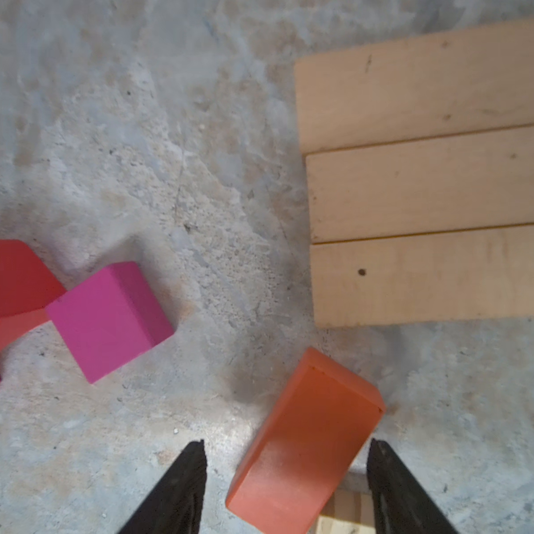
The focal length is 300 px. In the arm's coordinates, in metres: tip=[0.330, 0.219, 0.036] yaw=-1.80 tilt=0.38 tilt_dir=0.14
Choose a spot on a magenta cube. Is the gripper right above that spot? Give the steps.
Magenta cube: pixel (110, 319)
Where the gripper would land: (284, 451)
Gap right in the image ≈ -0.058 m
Gap up in the image ≈ 0.040 m
Image right, in the arm's axes = (cos(yaw), sin(yaw)) = (cos(-1.80), sin(-1.80)) = (-0.227, -0.974)
Image up, in the arm's axes = (-sin(yaw), cos(yaw)) = (0.974, -0.227)
Move = gap right × image right + gap up × image up = -0.058 × (-0.227, -0.974) + 0.040 × (0.974, -0.227) = (0.052, 0.047) m
Target = tip + move = (0.330, 0.219) + (0.052, 0.047) = (0.382, 0.266) m
Length of the move = √(0.052² + 0.047²) = 0.070 m
Lined up (within 0.02 m)? 0.070 ≥ 0.02, so no
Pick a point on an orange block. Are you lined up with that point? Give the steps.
Orange block: pixel (320, 423)
Where the gripper would land: (284, 451)
Gap right in the image ≈ 0.012 m
Gap up in the image ≈ 0.009 m
Image right, in the arm's axes = (cos(yaw), sin(yaw)) = (cos(-1.80), sin(-1.80)) = (-0.227, -0.974)
Image up, in the arm's axes = (-sin(yaw), cos(yaw)) = (0.974, -0.227)
Move = gap right × image right + gap up × image up = 0.012 × (-0.227, -0.974) + 0.009 × (0.974, -0.227) = (0.006, -0.014) m
Target = tip + move = (0.330, 0.219) + (0.006, -0.014) = (0.336, 0.205) m
Length of the move = √(0.006² + (-0.014)²) = 0.015 m
Lined up (within 0.02 m)? 0.015 < 0.02, so yes
